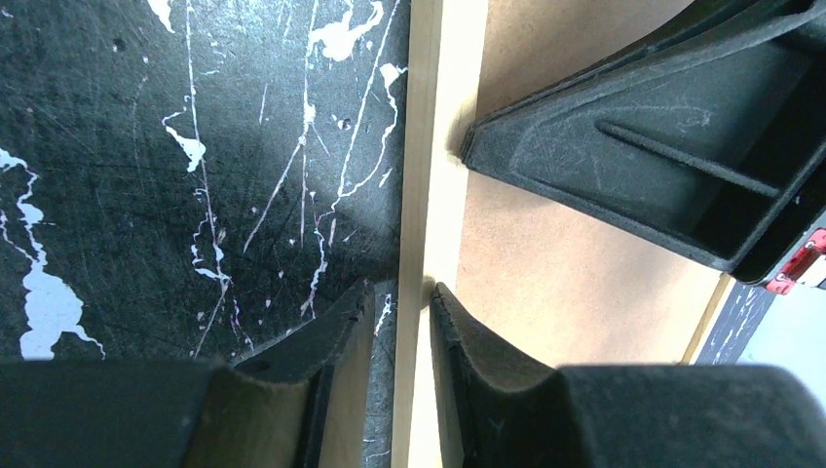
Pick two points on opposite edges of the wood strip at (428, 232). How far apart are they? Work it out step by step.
Actual span ≈ 2.1 cm
Opposite edges: (401, 231), (461, 235)
Span in pixels = sqrt((461 - 401)^2 + (235 - 231)^2) = 60 px
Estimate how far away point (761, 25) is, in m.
0.096
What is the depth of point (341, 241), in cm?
13.8
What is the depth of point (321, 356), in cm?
8.2
